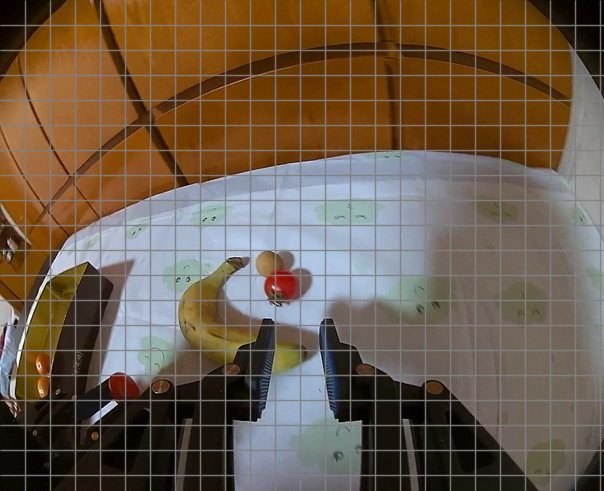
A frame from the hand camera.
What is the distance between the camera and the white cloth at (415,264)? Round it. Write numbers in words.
Eighteen centimetres

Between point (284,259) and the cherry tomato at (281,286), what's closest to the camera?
The cherry tomato at (281,286)

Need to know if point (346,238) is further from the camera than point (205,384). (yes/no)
Yes

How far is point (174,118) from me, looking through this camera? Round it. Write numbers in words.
Twenty-nine centimetres

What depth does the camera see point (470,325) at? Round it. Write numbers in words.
Fourteen centimetres

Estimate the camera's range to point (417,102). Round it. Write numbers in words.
Twenty-three centimetres

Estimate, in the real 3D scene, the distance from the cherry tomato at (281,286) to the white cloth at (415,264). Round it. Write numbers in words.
Eleven centimetres

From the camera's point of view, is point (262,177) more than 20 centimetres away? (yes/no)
Yes

